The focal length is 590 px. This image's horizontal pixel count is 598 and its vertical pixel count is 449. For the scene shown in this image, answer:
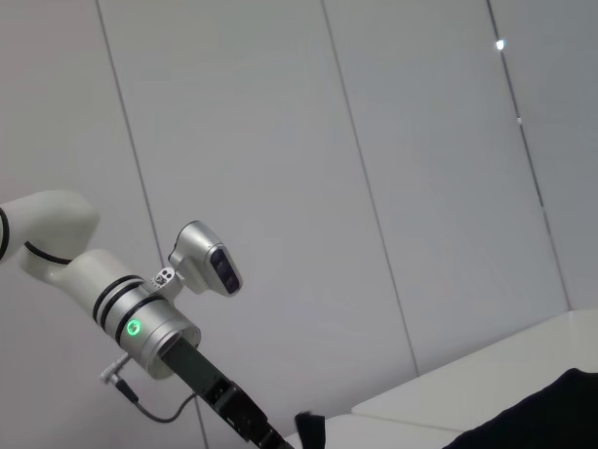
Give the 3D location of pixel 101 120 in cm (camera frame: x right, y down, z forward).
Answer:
(-29.3, -15.5, 88.6)

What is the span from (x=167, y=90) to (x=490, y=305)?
0.71 metres

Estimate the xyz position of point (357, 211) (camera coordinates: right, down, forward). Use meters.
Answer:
(0.104, -0.023, 1.047)

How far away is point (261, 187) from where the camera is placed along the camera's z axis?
3.203 feet

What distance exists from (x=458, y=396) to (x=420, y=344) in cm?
22.4

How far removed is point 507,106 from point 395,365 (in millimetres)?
580

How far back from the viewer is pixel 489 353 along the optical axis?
1.03 metres

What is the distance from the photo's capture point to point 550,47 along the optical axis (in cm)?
113.1

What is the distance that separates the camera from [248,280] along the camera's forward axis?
3.084 feet

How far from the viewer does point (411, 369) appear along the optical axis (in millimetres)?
1041

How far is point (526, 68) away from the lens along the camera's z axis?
1180mm

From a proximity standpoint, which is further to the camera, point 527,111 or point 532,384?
point 527,111

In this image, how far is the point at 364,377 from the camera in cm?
99.8

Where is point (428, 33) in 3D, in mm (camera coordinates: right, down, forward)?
(255, -375, 1166)

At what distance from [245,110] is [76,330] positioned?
0.43 m

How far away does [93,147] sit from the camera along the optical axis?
873mm

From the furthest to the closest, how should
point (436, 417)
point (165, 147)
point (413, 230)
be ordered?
point (413, 230)
point (165, 147)
point (436, 417)

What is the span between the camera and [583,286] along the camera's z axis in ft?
3.84

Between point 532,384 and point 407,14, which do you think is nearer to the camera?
point 532,384

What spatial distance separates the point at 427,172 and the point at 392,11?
12.51 inches

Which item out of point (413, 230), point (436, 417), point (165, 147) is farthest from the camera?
point (413, 230)

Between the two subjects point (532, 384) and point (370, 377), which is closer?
point (532, 384)

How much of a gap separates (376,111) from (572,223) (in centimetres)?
44.9
